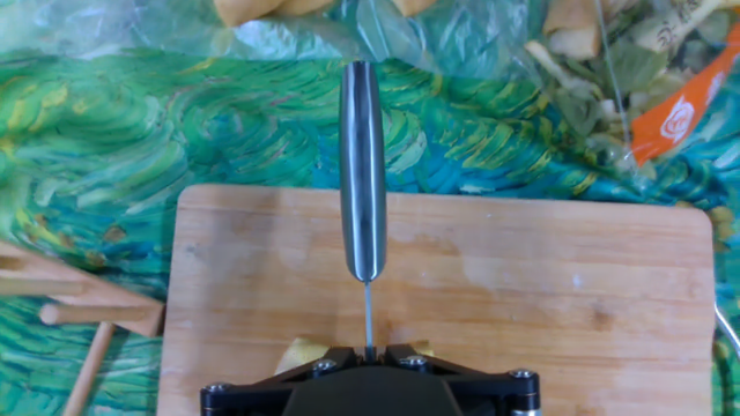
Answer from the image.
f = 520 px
point (476, 131) camera distance: 338 mm.
Distance (point (375, 64), point (322, 231)): 116 mm.
point (56, 65) depth from viewpoint: 354 mm.
point (652, 178)–point (71, 242) distance: 373 mm.
point (56, 65) to point (124, 378) dist: 214 mm.
point (375, 64) depth: 345 mm.
